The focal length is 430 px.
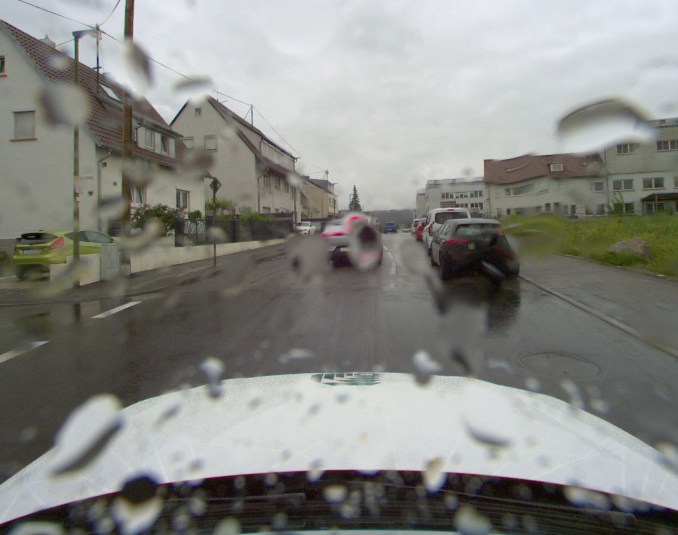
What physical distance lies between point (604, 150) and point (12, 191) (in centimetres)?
6814

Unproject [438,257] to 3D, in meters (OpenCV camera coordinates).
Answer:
(2.44, -0.28, 10.49)

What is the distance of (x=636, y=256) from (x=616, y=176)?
187ft

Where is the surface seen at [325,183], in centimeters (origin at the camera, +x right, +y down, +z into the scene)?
(-239, -1398, 6954)

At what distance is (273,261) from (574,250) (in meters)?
10.9

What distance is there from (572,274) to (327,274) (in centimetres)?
644

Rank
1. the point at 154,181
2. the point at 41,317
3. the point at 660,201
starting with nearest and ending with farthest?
the point at 41,317 → the point at 154,181 → the point at 660,201

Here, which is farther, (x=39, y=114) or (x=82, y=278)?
(x=39, y=114)

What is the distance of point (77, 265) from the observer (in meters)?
10.4

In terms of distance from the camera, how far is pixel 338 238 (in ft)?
41.8

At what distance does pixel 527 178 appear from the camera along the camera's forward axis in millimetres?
60531

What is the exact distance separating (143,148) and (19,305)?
40.9 feet

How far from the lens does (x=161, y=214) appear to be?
54.0 ft

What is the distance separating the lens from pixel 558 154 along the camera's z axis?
63660 mm

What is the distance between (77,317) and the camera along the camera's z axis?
10.5 metres

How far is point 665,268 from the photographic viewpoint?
352 inches

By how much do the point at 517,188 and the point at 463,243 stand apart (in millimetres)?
57814

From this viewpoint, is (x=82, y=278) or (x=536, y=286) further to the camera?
(x=82, y=278)

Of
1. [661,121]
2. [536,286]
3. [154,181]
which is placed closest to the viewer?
[536,286]

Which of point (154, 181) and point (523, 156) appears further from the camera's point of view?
point (523, 156)

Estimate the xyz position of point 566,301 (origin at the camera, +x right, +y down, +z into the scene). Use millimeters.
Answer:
(3852, 544, 7343)

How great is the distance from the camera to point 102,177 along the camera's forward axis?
55.8 feet

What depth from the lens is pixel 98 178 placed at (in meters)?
16.7
